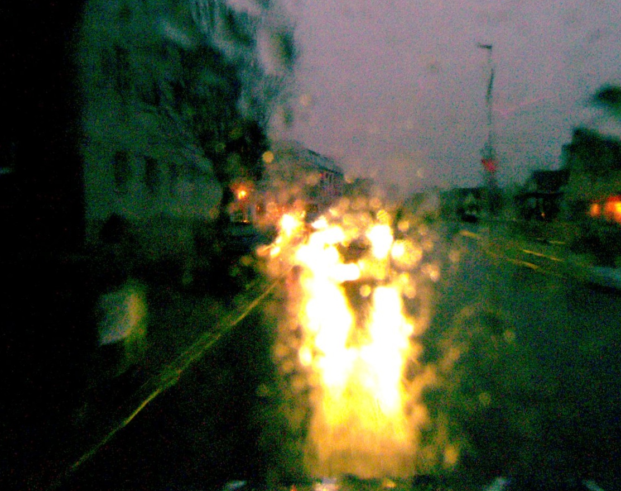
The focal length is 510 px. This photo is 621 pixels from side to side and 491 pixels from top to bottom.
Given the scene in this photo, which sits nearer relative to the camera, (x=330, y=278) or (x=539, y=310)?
(x=539, y=310)

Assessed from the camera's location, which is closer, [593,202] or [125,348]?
[125,348]

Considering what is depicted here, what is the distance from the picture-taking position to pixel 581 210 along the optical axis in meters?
67.2

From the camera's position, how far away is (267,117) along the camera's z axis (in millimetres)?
10857

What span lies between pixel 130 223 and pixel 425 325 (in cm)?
1007

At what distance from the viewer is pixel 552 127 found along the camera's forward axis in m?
19.6

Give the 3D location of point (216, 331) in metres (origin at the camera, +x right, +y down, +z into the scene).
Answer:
(-1.45, 1.30, 7.87)

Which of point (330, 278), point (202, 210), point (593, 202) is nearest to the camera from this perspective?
point (330, 278)

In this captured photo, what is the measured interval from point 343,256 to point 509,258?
19.9ft

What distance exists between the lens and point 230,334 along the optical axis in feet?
25.5

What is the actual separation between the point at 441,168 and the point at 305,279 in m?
10.3

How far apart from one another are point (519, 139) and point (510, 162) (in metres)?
0.96

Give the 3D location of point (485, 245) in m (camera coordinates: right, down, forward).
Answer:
(7.33, -0.01, 21.07)

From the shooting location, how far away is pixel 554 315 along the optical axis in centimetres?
811

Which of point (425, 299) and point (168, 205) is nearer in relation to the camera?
point (425, 299)

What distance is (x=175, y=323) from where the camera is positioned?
832 cm

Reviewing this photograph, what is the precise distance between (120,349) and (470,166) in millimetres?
19462

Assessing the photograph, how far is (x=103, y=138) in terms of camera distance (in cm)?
1320

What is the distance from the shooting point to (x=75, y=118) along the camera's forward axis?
40.3 ft

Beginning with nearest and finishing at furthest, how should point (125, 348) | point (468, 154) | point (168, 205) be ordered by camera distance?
1. point (125, 348)
2. point (168, 205)
3. point (468, 154)

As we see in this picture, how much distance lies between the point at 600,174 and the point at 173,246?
56224mm

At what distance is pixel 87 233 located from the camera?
1264 cm

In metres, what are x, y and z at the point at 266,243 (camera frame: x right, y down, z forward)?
(-1.36, -0.07, 15.47)
